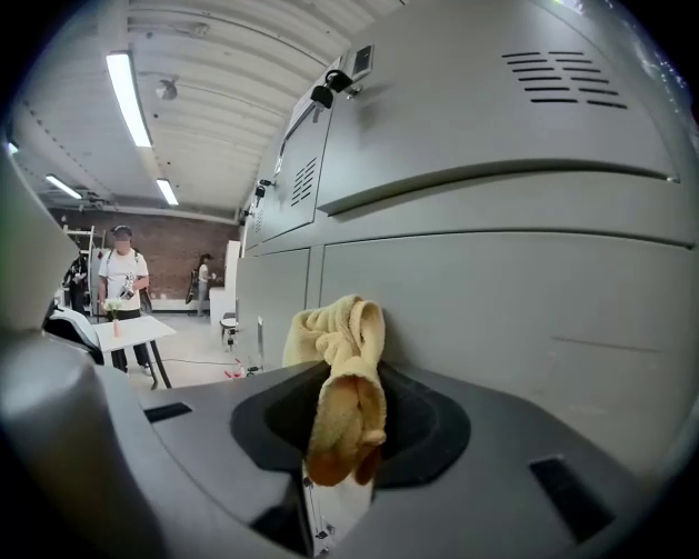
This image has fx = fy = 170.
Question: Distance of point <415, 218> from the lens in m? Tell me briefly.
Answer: Roughly 0.096 m from the viewpoint.

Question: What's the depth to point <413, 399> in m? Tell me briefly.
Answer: The depth is 0.065 m.

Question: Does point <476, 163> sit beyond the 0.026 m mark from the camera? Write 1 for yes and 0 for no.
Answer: 1

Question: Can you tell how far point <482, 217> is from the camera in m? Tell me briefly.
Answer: I'd estimate 0.067 m.

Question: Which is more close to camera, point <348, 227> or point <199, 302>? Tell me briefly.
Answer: The closer one is point <348, 227>.

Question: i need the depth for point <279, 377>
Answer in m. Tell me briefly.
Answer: It's about 0.074 m away.

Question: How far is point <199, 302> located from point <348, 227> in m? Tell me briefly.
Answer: Estimated: 5.544 m.

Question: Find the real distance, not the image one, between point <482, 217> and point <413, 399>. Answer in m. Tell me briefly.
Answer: Approximately 0.094 m.

